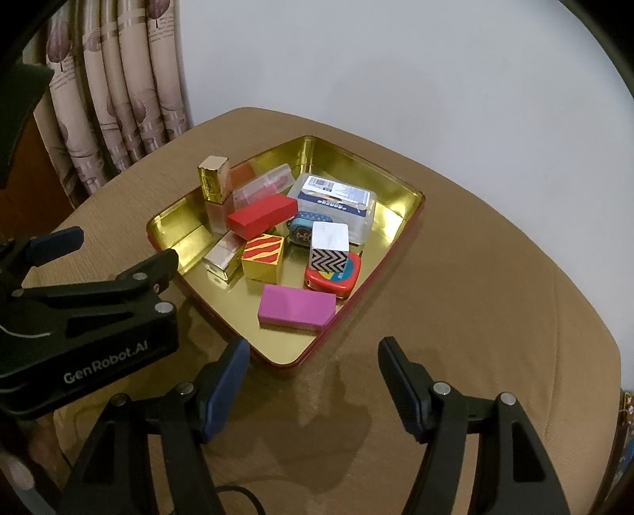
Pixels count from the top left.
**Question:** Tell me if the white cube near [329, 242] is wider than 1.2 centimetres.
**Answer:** yep

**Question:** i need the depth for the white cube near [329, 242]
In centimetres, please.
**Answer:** 19.1 centimetres

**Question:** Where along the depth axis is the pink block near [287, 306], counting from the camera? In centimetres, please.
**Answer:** 19.2 centimetres

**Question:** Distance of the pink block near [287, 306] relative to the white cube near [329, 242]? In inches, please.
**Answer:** 2.4 inches

